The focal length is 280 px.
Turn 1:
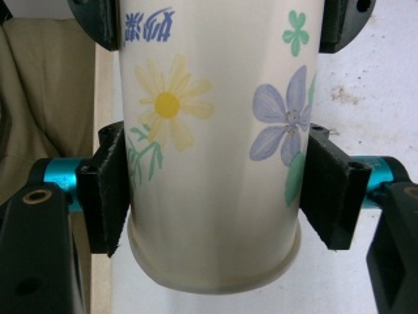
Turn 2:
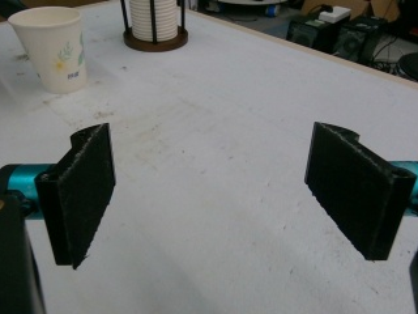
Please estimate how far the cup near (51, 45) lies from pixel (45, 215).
approx. 281 mm
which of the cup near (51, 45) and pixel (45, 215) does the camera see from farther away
the cup near (51, 45)
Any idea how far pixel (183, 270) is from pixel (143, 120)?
approx. 169 mm
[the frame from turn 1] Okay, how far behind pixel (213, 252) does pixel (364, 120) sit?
approx. 141 mm
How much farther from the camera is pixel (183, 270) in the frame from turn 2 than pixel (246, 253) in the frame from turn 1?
99 mm
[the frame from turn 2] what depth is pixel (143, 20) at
approx. 415 mm
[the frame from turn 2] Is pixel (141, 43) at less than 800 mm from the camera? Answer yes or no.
yes
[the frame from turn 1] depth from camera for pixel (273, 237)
approx. 84 mm
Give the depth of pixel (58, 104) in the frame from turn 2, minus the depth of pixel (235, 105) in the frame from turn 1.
243 mm
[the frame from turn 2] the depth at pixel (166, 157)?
approx. 257 mm
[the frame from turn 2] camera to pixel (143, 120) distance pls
approx. 297 mm
